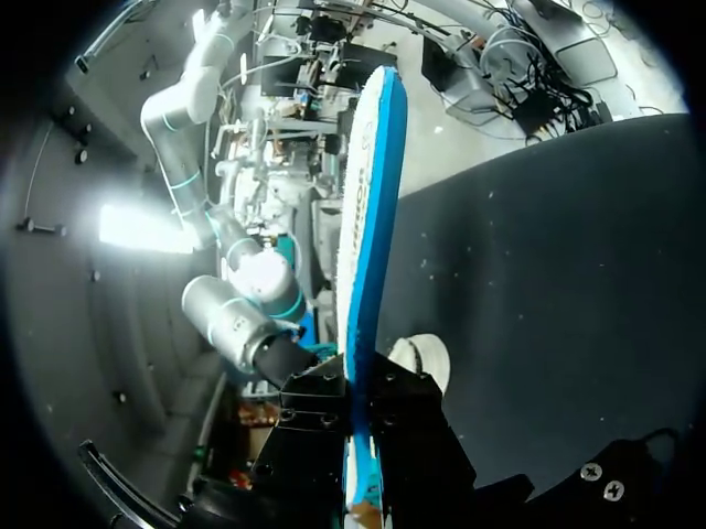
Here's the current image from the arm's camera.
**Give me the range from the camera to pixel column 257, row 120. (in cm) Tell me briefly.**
About 146.9cm.

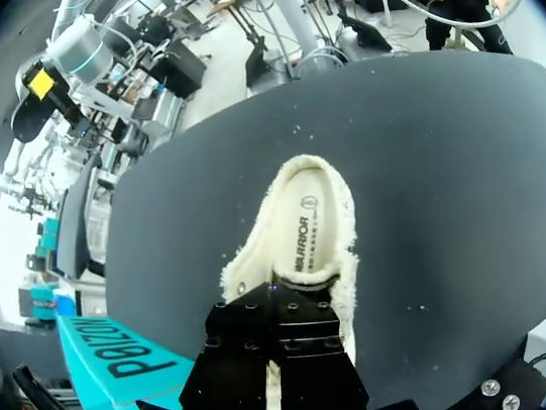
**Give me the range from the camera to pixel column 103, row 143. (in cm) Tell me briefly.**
About 231.4cm.

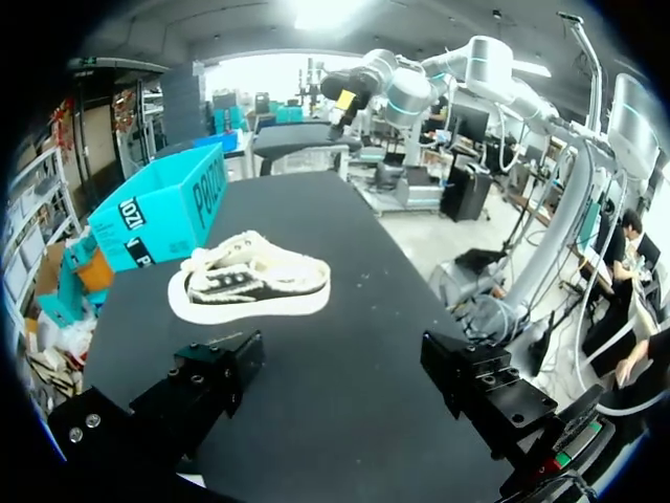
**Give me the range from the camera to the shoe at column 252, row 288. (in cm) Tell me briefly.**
About 25.5cm.

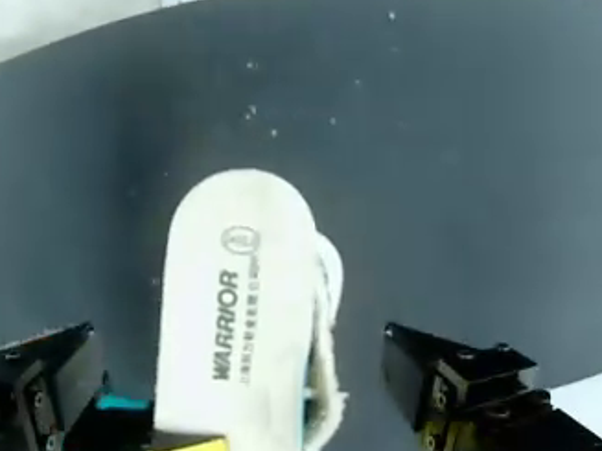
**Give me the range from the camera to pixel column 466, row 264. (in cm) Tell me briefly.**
About 31.5cm.

